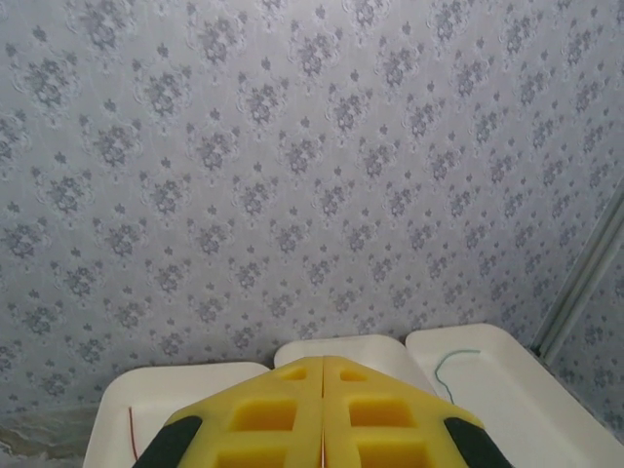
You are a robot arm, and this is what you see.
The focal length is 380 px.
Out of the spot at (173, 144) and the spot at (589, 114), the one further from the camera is the spot at (589, 114).
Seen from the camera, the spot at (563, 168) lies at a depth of 68 cm.
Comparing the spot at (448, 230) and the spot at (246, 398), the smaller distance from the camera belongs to the spot at (246, 398).
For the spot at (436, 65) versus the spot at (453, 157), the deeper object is the spot at (453, 157).
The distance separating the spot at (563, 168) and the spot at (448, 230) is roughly 24 cm.
